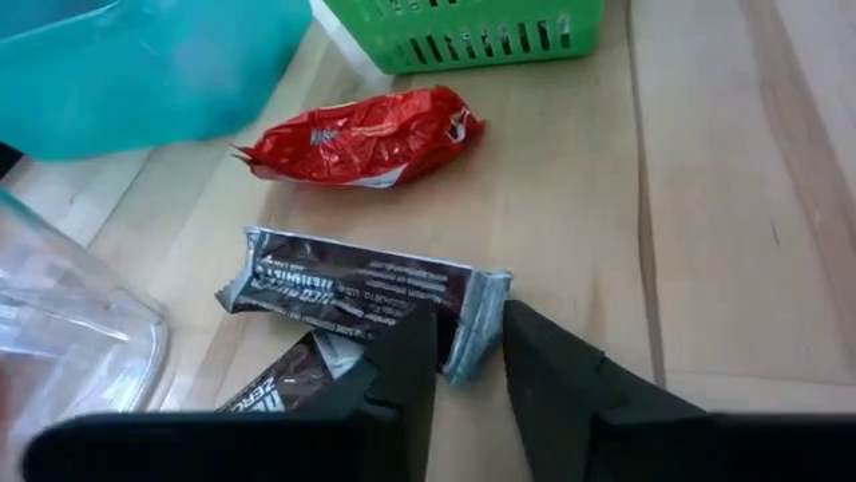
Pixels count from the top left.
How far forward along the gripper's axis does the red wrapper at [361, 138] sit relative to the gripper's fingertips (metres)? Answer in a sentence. The gripper's remaining advance to be level with the red wrapper at [361, 138] is 0.046 m.
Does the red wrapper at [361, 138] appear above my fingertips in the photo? Yes.
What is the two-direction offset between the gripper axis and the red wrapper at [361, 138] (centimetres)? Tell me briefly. Shift 3.3 cm left and 4.0 cm up.
